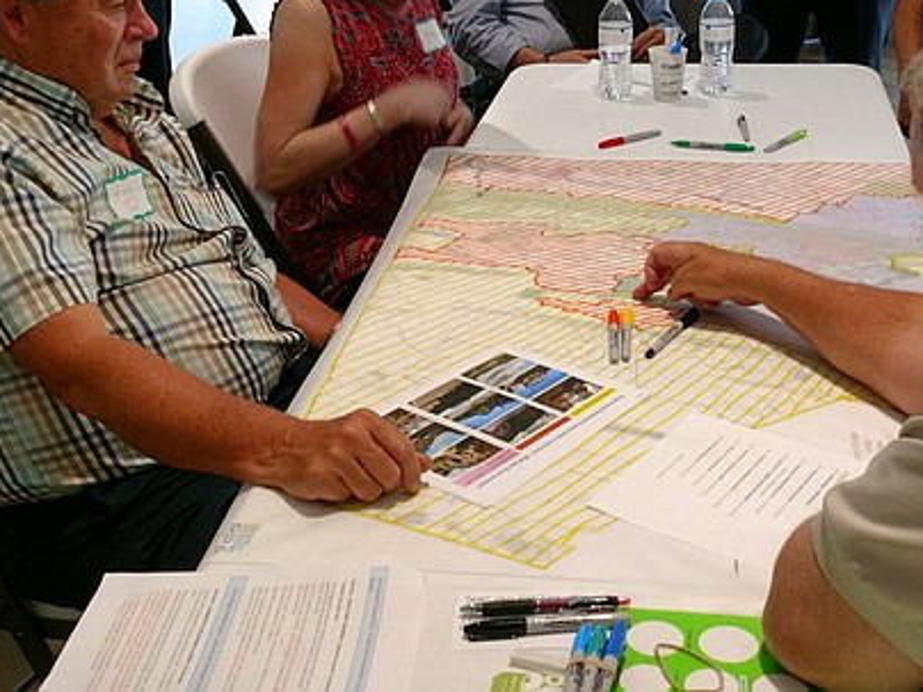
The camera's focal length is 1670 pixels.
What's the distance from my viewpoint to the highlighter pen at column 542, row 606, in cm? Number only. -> 148.2
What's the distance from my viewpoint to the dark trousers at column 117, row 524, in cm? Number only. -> 192.0
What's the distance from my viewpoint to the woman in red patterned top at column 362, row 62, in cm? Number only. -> 269.6
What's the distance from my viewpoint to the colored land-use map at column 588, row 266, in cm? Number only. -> 212.6
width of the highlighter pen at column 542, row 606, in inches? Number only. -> 0.6
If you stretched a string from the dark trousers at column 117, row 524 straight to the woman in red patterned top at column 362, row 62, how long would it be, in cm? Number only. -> 98.3
